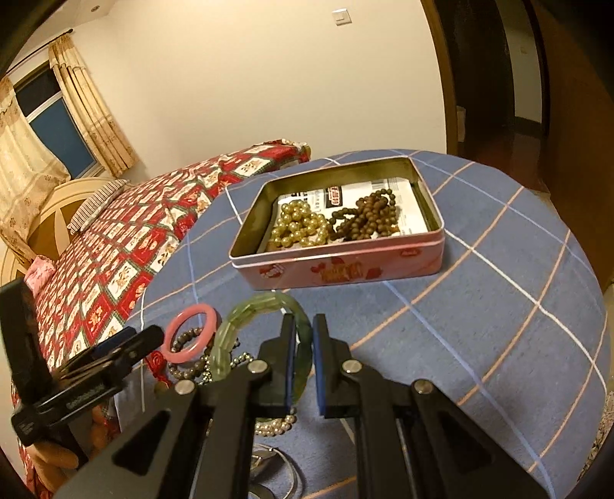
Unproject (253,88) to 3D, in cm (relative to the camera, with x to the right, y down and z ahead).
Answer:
(-29.9, -113.4, 120.6)

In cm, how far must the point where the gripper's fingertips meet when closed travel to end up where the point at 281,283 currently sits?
10.2

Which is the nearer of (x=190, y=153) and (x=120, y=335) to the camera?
(x=120, y=335)

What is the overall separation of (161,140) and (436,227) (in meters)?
2.50

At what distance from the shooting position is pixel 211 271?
0.29 meters

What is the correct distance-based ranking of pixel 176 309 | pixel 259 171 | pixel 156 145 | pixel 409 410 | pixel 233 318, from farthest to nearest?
1. pixel 156 145
2. pixel 259 171
3. pixel 176 309
4. pixel 233 318
5. pixel 409 410

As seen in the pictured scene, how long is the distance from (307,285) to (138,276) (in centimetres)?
33.1

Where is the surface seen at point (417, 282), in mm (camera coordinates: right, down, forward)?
(103, 18, 186)

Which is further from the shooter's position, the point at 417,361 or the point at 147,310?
the point at 147,310

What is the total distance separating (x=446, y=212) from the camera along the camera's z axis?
226 mm

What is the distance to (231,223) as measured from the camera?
0.34 metres

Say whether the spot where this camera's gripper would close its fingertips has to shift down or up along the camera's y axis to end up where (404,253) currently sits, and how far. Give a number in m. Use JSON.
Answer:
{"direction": "up", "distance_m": 0.044}

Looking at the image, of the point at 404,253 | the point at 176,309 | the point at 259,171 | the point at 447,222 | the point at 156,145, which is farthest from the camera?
the point at 156,145

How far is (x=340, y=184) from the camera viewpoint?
0.30m

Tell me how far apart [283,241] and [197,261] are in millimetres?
134

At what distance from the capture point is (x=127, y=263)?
1.287 feet

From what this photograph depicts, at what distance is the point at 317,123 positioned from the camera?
1.28 meters

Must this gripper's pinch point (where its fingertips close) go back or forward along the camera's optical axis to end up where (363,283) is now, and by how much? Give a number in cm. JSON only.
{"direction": "forward", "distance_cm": 7.7}

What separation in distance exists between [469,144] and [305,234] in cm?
203.6

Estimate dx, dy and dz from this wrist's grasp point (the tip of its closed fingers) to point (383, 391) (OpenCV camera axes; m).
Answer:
(0.025, 0.004, -0.067)

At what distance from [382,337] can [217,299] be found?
0.587ft

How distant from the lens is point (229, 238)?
322 mm

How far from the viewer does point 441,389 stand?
0.12 meters

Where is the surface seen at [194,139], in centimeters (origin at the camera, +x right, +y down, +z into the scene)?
(-93.7, -108.6, 173.6)

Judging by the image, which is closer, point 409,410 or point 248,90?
point 409,410

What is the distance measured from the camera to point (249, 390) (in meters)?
0.07

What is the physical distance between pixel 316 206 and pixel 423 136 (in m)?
1.21
